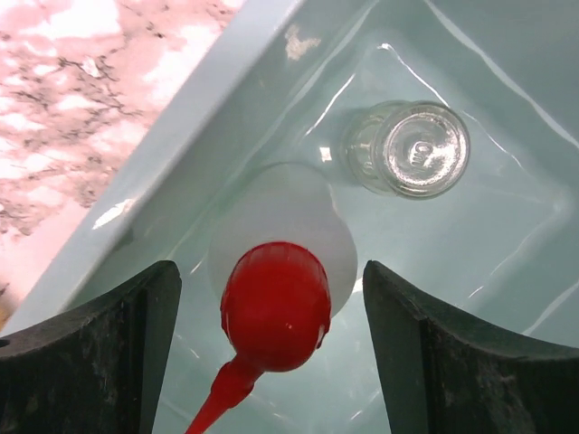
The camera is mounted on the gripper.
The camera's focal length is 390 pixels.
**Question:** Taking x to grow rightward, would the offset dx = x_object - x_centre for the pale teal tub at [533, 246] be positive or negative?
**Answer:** positive

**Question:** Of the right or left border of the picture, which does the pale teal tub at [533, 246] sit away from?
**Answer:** left

